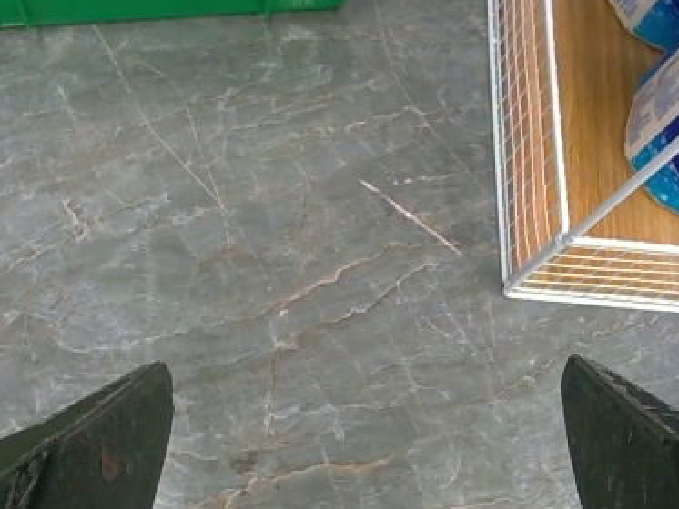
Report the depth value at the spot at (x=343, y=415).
347 millimeters

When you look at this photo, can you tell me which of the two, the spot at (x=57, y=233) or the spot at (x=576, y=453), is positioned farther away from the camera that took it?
The spot at (x=57, y=233)

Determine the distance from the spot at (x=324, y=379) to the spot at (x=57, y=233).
150 millimeters

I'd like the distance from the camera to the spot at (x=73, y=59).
391 millimeters

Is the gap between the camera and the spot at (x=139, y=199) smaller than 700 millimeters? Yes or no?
Yes

